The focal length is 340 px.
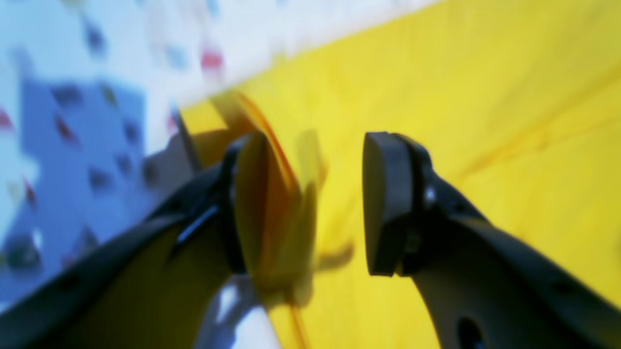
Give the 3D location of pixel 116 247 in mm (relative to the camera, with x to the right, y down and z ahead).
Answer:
(-40, 15, 70)

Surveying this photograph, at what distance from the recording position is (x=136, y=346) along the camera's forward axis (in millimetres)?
64

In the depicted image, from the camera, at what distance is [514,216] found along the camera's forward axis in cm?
18.8

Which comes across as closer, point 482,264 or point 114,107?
point 482,264

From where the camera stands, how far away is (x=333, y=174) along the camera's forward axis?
0.555ft

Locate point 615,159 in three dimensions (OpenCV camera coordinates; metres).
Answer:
(0.191, -0.009, 0.201)

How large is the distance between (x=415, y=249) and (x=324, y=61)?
0.11 metres

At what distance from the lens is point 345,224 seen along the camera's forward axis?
6.75 inches

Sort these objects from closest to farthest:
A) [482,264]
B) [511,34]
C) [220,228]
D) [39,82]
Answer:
[482,264]
[220,228]
[39,82]
[511,34]

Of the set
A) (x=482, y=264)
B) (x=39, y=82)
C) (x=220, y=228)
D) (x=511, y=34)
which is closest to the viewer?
(x=482, y=264)

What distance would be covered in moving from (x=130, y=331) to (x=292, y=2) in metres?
0.15

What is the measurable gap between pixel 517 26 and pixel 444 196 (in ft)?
0.52

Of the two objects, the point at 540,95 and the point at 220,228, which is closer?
the point at 220,228

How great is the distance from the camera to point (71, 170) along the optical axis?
147 millimetres

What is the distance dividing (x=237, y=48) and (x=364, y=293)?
0.455 feet

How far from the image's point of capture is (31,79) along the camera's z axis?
14.3cm

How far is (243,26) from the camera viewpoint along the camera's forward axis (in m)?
0.16

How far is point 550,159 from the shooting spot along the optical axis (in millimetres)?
192

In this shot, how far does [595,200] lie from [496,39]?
0.12 metres

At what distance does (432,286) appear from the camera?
0.296ft

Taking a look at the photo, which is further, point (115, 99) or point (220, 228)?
point (115, 99)

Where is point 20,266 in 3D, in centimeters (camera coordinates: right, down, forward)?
(-12.2, 3.9, 14.3)
